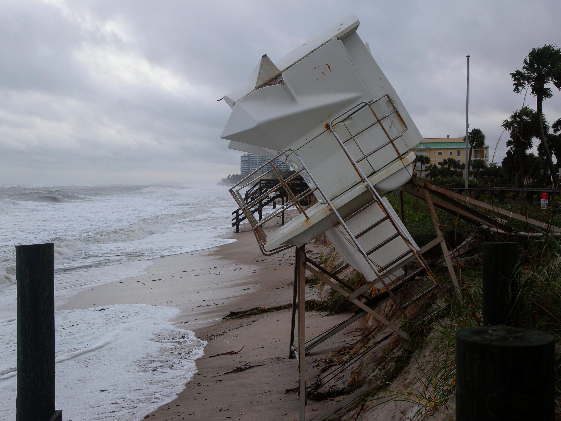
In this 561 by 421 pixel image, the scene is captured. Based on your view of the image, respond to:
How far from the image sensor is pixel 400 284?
534 cm

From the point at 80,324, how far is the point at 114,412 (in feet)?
13.8

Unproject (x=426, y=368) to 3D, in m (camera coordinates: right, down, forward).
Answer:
(1.21, 1.31, 3.45)

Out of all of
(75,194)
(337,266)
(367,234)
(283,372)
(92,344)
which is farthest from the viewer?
(75,194)

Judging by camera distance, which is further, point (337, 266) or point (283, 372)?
point (337, 266)

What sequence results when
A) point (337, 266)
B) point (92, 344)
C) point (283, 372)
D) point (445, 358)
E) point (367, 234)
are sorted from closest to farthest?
1. point (445, 358)
2. point (367, 234)
3. point (283, 372)
4. point (92, 344)
5. point (337, 266)

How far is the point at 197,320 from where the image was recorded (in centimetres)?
850

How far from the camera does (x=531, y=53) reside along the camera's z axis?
3222cm

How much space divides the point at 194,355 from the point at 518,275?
4.93m

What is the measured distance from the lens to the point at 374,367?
439 cm

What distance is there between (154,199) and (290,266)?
2089 inches

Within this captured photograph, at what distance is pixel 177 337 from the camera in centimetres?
738

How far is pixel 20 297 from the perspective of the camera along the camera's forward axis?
3249mm

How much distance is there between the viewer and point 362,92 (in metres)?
4.40

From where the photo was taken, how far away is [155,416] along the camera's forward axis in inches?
181

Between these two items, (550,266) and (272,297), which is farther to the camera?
(272,297)

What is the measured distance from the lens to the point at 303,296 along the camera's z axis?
422 centimetres

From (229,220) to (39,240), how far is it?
16.5 m

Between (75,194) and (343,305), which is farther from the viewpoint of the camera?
(75,194)

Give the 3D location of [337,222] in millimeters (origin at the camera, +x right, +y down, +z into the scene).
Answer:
(595, 126, 4322)

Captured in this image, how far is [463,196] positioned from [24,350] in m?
4.84

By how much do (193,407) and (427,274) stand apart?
313 centimetres

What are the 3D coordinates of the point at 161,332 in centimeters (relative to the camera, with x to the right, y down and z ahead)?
(-222, 227, 764)
